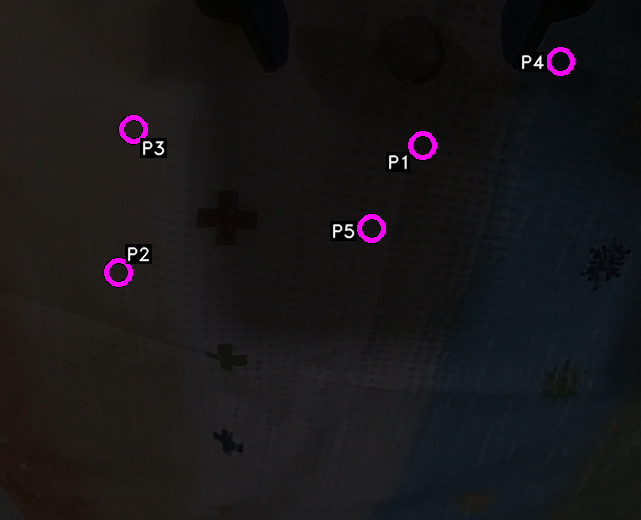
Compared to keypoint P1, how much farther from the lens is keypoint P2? 1.2 inches.
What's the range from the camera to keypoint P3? 5.5 inches.
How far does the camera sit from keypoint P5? 6.0 inches.
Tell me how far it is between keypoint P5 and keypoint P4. 3.2 inches.
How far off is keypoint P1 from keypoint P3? 3.7 inches.
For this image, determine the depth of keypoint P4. 4.8 inches.
